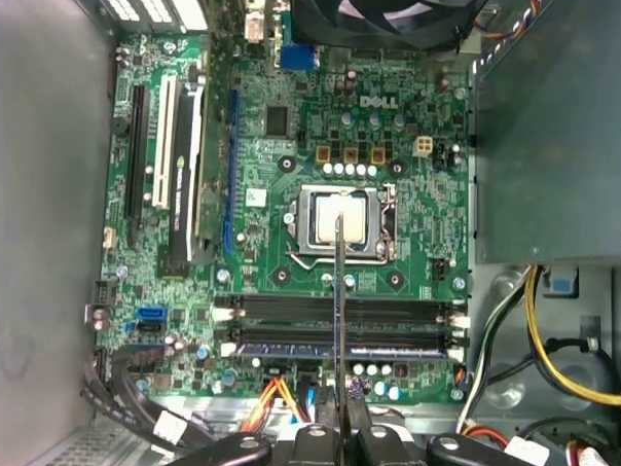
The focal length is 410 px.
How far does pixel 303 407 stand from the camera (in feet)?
0.734

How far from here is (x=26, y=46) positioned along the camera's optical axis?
0.655ft

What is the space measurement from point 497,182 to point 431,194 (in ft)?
0.137

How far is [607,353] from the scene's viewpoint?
0.278m

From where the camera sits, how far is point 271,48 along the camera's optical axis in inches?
11.17

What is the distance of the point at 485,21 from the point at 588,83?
0.098 meters

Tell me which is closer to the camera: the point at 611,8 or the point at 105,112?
the point at 611,8

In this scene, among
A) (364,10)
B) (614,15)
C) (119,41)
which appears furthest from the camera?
(119,41)

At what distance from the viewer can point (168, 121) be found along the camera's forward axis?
0.265m

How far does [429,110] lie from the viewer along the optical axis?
0.930ft

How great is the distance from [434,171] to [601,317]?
158 mm

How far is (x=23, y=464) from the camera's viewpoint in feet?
0.660

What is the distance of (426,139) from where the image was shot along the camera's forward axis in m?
0.269

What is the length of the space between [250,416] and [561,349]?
21.7 centimetres

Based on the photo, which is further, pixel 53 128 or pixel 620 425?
pixel 620 425

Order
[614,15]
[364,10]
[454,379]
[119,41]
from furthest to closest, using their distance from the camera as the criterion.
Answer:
1. [119,41]
2. [454,379]
3. [364,10]
4. [614,15]

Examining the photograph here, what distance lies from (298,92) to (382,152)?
7.2cm

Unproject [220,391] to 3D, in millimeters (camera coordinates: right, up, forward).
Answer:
(-58, -102, 259)

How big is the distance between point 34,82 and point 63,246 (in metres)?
0.087

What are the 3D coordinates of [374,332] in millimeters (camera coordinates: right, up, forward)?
(41, -64, 260)

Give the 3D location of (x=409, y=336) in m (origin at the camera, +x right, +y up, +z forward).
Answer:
(0.064, -0.067, 0.260)

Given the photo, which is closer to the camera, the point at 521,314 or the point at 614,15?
the point at 614,15

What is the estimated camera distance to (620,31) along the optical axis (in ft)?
0.514
